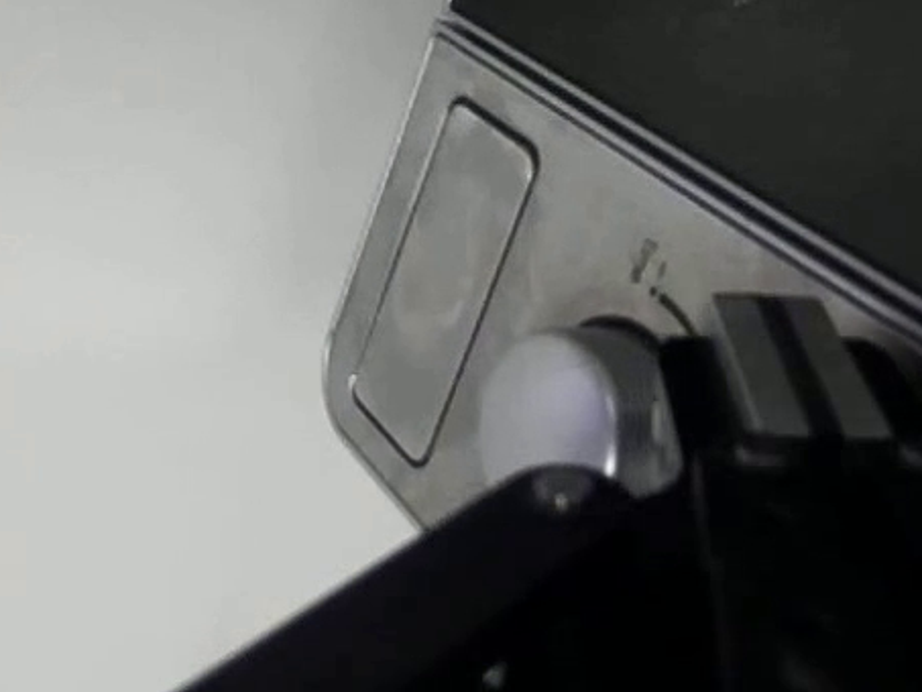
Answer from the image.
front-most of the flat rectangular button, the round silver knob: The round silver knob.
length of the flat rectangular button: 5.9 centimetres.
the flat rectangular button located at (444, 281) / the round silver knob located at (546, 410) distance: 4.6 centimetres.
